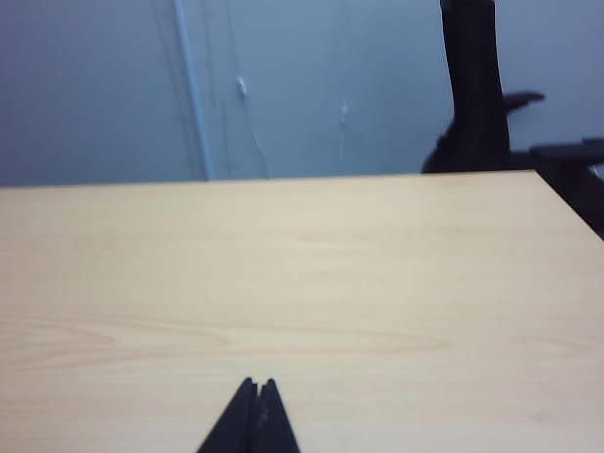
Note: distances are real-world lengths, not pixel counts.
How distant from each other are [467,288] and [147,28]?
174.3 centimetres

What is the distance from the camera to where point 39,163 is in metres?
2.067

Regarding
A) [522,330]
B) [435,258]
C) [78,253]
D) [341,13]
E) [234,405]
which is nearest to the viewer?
[234,405]

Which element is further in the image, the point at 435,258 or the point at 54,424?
the point at 435,258

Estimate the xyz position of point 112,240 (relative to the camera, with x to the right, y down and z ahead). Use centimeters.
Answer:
(-25.1, 1.8, 59.3)

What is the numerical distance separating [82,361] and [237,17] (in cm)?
162.1

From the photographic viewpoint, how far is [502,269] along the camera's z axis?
484mm

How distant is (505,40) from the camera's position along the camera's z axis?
5.589ft

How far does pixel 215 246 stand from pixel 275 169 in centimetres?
146.5

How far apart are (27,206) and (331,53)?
1.357 m

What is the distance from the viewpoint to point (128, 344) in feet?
1.366

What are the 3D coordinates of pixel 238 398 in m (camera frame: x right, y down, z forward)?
(-0.012, 0.033, 0.087)

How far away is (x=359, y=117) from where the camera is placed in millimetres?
1866

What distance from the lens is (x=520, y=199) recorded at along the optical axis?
2.061 ft

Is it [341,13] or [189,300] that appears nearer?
[189,300]

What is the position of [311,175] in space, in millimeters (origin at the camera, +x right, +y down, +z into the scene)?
(44, -229, 1998)

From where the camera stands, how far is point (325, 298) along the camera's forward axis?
1.502ft

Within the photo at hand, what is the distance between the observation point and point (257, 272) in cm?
50.5

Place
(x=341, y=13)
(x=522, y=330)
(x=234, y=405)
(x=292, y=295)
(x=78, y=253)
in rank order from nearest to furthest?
(x=234, y=405) → (x=522, y=330) → (x=292, y=295) → (x=78, y=253) → (x=341, y=13)

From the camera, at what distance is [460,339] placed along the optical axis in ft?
1.298

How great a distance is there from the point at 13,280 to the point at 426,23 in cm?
163.9

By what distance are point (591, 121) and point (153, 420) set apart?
2.038 meters

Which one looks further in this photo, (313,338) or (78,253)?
(78,253)
